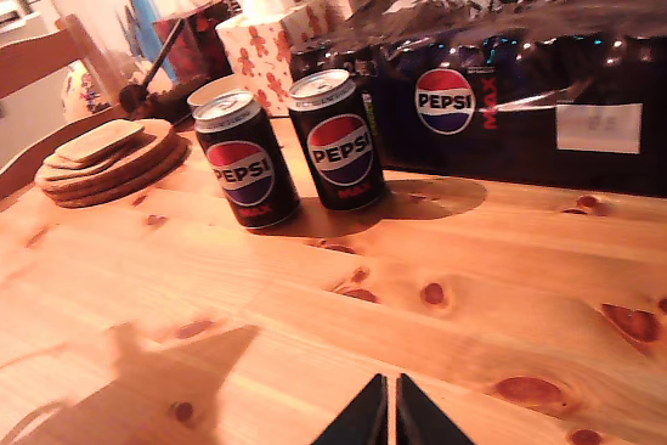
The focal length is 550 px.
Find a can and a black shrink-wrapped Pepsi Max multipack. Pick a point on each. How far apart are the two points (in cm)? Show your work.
Can: pixel (235, 133), depth ≈ 46.3 cm
Black shrink-wrapped Pepsi Max multipack: pixel (586, 84), depth ≈ 39.9 cm
Gap in the image plane ≈ 27.1 cm
Depth gap = 46.3 − 39.9 = 6.4 cm
Straight-line distance = √(gap in the image plane² + depth gap²) = √(27.1² + 6.4²) = 27.8 cm
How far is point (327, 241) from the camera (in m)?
0.486
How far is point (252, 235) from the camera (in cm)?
52.7
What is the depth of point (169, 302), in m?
0.471
